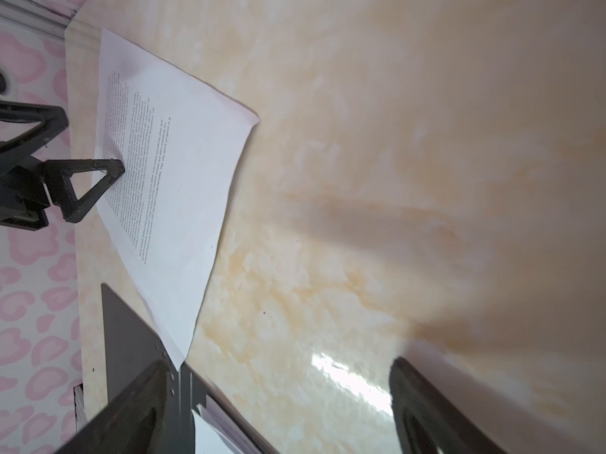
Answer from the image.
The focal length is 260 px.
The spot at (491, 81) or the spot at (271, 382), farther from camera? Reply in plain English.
The spot at (271, 382) sits farther back.
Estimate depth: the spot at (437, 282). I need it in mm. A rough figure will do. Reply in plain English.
I'd estimate 95 mm.
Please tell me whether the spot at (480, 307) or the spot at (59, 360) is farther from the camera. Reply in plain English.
The spot at (59, 360) sits farther back.
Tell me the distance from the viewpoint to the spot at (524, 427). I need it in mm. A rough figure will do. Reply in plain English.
I'd estimate 84 mm.
